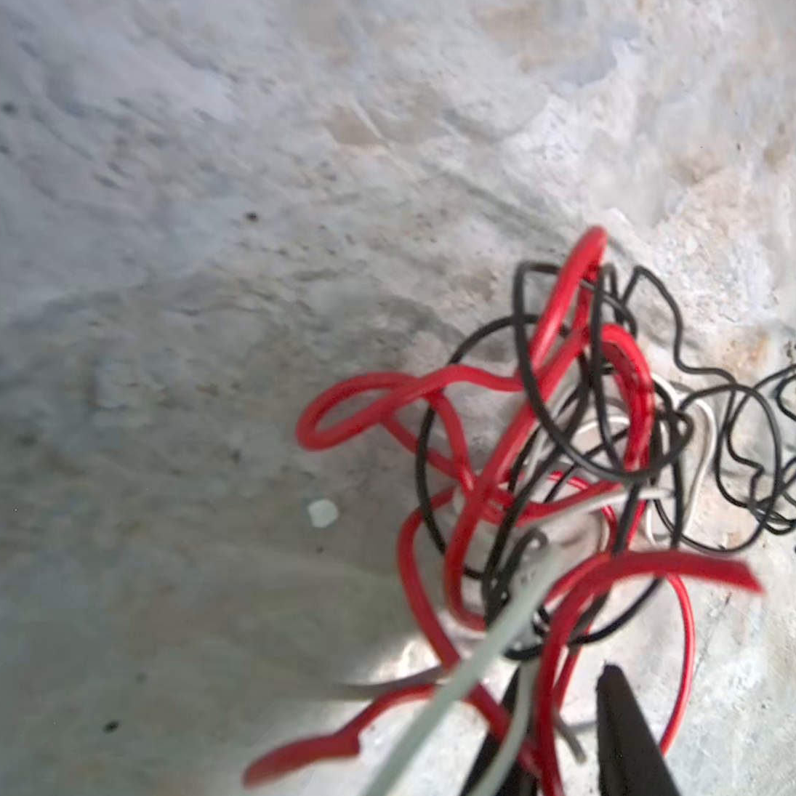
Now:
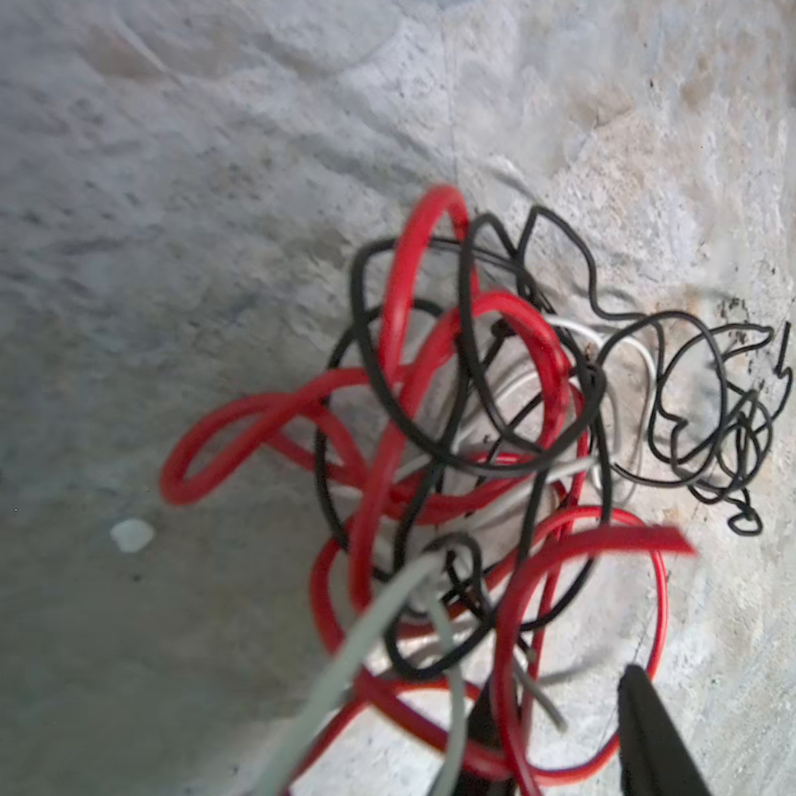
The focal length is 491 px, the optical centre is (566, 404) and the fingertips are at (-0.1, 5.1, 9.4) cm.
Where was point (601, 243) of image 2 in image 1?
[689, 286]
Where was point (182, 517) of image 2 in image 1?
[357, 500]
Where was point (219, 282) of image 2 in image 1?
[401, 308]
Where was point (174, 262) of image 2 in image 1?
[372, 290]
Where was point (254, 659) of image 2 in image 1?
[396, 632]
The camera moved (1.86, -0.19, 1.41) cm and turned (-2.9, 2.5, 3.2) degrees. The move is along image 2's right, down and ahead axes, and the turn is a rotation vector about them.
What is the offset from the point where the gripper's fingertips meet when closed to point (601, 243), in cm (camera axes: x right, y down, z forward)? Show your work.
Same point in image 1: (689, 286)
Lens distortion: small
Corrected for the turn = (689, 286) rotated by (2.9, -2.5, -3.2) degrees = (661, 255)
Shift in x = 661 - 601 = 60 px
Pixels from centre = 661 - 566 = 95 px
Depth = (focal length · move right - pixels from centre · move ahead) / shift = (491 · 1.86 - 95 · 1.41) / 60 = (913.26 - 133.95) / 60 = 779.31 / 60 = 13.0 cm
Right of the camera ≈ 0.9 cm
Down from the camera ≈ -4.0 cm
From the fingertips = (right, down, depth) - fingertips = (0.9, -4.0, 13.0) - (-0.1, 5.1, 9.4) = (1.0, -9.1, 3.6) cm
Between the fingers? no
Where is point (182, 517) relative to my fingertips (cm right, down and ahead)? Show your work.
Same point in image 1: (357, 500)
Lens distortion: small
Corrected for the turn = (357, 500) rotated by (2.9, -2.5, -3.2) degrees = (338, 488)
Shift in x = 338 - 182 = 156 px
Pixels from centre = 338 - 566 = -228 px
Depth = (focal length · move right - pixels from centre · move ahead) / shift = (491 · 1.86 - (-228) · 1.41) / 156 = (913.26 - (-321.48)) / 156 = 1234.74 / 156 = 7.9 cm
Right of the camera = (x - centre x) · depth / focal length = (182 - 566) · 7.9 / 491 = -6.2 cm
Down from the camera = (y - centre y) · depth / focal length = (517 - 404) · 7.9 / 491 = 1.8 cm
From the fingertips = (right, down, depth) - fingertips = (-6.2, 1.8, 7.9) - (-0.1, 5.1, 9.4) = (-6.1, -3.3, -1.5) cm
Between the fingers? no
